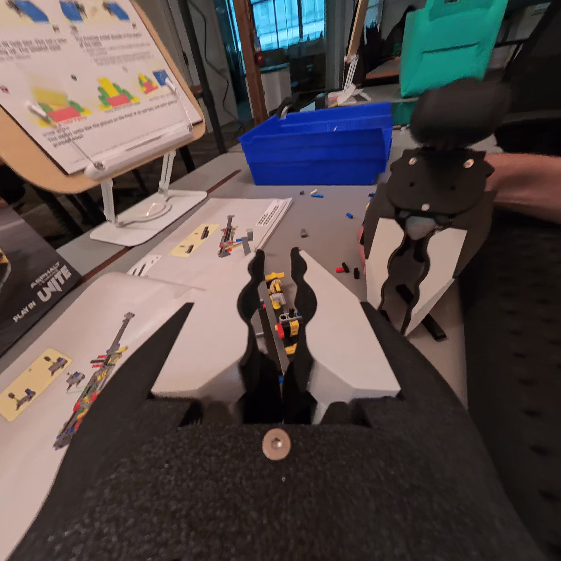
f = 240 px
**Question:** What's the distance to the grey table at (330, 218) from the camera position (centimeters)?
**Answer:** I'd say 39.8 cm.

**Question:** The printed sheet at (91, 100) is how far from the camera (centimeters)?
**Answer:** Roughly 34.8 cm from the viewpoint.

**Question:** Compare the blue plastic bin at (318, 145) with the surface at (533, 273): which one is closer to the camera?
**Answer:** It's the surface at (533, 273).

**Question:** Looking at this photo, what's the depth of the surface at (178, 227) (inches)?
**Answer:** Its depth is about 18.3 in.

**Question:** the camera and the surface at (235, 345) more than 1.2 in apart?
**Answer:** Yes

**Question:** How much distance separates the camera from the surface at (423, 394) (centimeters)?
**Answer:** The surface at (423, 394) sits about 6.3 cm away.

